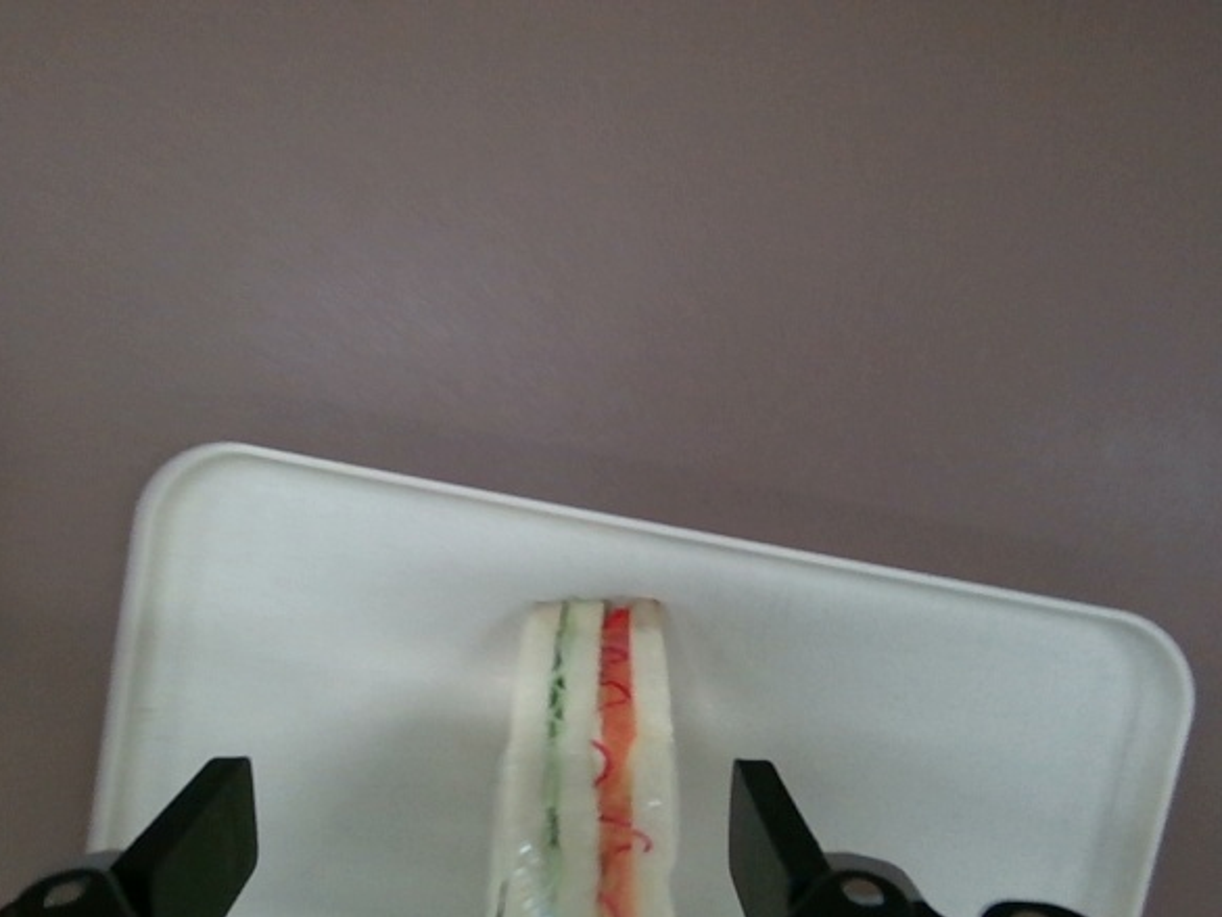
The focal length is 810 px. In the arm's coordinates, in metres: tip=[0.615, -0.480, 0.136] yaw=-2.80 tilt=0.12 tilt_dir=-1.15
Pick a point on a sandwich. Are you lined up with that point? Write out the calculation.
Sandwich: at (585, 817)
Spot straight below the gripper: (524, 655)
Gap right in the picture ≈ 0.018 m
Gap up in the picture ≈ -0.035 m
Picture right, in the arm's axes = (cos(yaw), sin(yaw)) = (cos(-2.80), sin(-2.80)) = (-0.942, -0.335)
Picture up, in the arm's axes = (-sin(yaw), cos(yaw)) = (0.335, -0.942)
Move = gap right × picture right + gap up × picture up = 0.018 × (-0.942, -0.335) + (-0.035) × (0.335, -0.942) = (-0.029, 0.027) m
Goal = tip + move = (0.615, -0.480) + (-0.029, 0.027) = (0.586, -0.453) m
Distance to move = √((-0.029)² + 0.027²) = 0.040 m
Lined up (within 0.02 m)? 0.040 ≥ 0.02, so no
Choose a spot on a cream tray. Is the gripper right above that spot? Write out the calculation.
Cream tray: at (306, 629)
Spot straight below the gripper: (524, 655)
Gap right in the picture ≈ -0.081 m
Gap up in the picture ≈ 0.004 m
Picture right, in the arm's axes = (cos(yaw), sin(yaw)) = (cos(-2.80), sin(-2.80)) = (-0.942, -0.335)
Picture up, in the arm's axes = (-sin(yaw), cos(yaw)) = (0.335, -0.942)
Move = gap right × picture right + gap up × picture up = -0.081 × (-0.942, -0.335) + 0.004 × (0.335, -0.942) = (0.078, 0.023) m
Goal = tip + move = (0.615, -0.480) + (0.078, 0.023) = (0.693, -0.457) m
Distance to move = √(0.078² + 0.023²) = 0.081 m
Lined up (within 0.02 m)? 0.081 ≥ 0.02, so no
